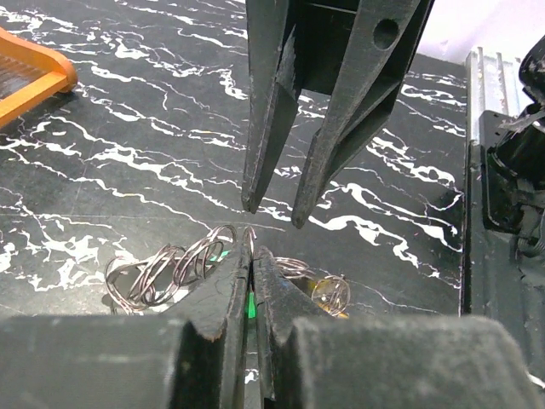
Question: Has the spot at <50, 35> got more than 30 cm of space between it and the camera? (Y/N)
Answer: Y

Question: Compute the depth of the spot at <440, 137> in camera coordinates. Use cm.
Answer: It's roughly 42.3 cm from the lens.

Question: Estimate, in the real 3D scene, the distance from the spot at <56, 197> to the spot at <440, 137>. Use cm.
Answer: Roughly 39.5 cm.

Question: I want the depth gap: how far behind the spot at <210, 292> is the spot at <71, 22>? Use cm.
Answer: About 38.9 cm further away.

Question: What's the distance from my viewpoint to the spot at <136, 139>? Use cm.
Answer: Looks like 34.7 cm.

